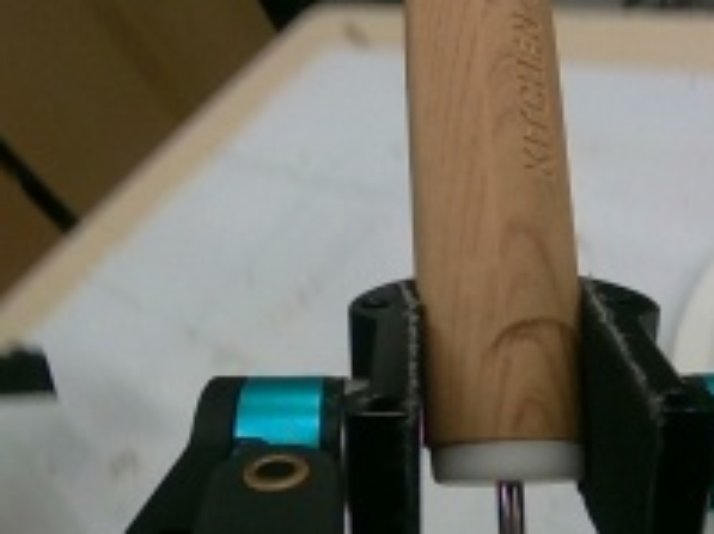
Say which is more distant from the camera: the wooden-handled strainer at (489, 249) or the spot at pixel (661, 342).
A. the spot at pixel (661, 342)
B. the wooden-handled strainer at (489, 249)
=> A. the spot at pixel (661, 342)
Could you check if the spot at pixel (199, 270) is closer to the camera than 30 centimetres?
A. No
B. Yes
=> A. No
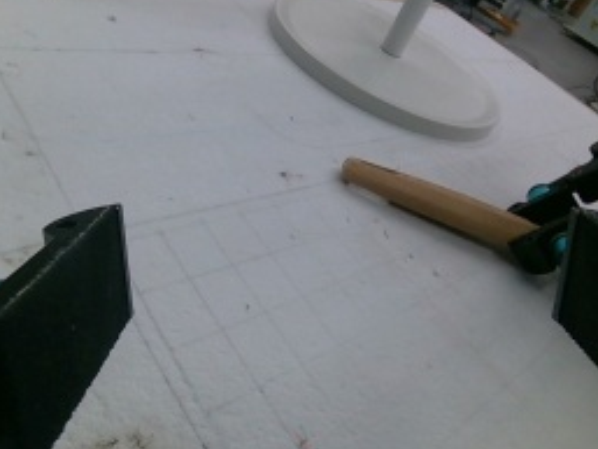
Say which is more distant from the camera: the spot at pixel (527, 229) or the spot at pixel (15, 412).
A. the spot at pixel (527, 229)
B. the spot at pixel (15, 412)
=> A. the spot at pixel (527, 229)
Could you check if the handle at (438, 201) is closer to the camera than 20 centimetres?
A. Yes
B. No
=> B. No
